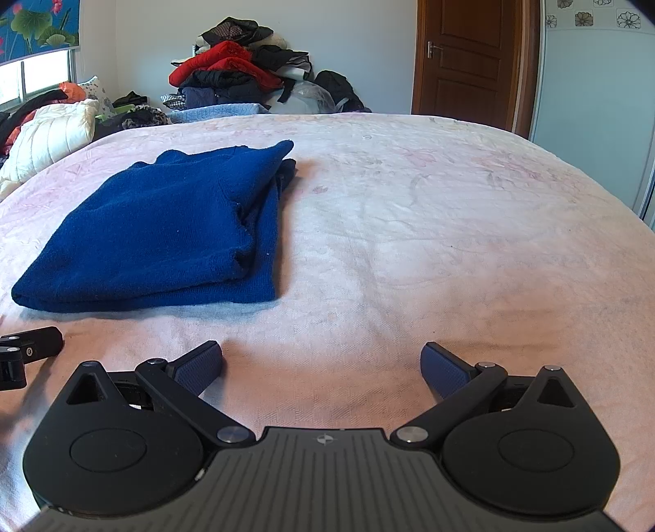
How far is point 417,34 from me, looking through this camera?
Point 417,34 sits 159.7cm from the camera.
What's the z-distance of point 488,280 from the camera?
Looking through the camera, point 488,280 is about 18.7cm away.
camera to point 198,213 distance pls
From the lens, point 198,213 is about 19.3cm away.
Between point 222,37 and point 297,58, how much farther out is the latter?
Subtracting the depth of point 222,37 from that of point 297,58 gives 26.8cm.
